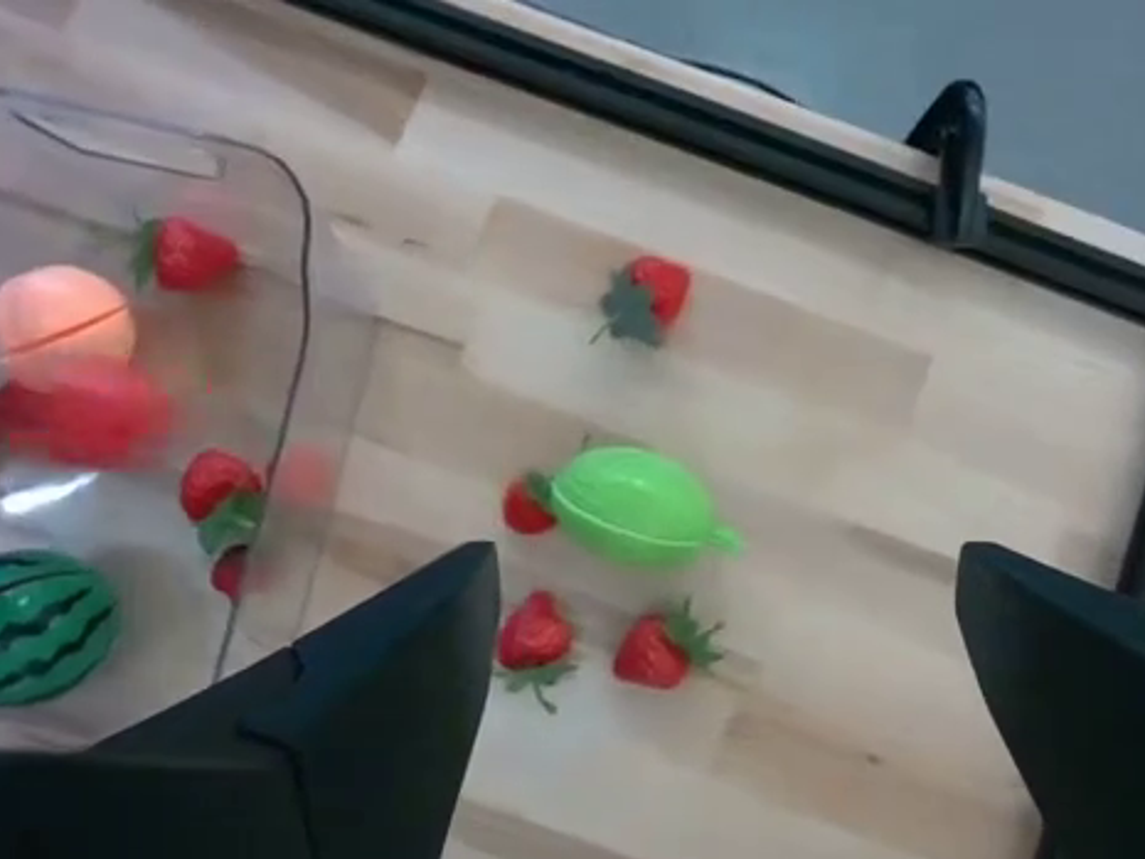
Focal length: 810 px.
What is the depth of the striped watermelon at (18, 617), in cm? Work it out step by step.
Real span: about 5.9 cm
Edge pixels: (12, 553), (27, 705)
Span in pixels = sqrt((27 - 12)^2 + (705 - 553)^2) = 153 px
Distance = focal length * real span / span in pixels = 810 * 5.9 / 153 = 31.2 cm
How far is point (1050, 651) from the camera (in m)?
0.087
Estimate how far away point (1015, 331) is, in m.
0.387
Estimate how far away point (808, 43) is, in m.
1.294
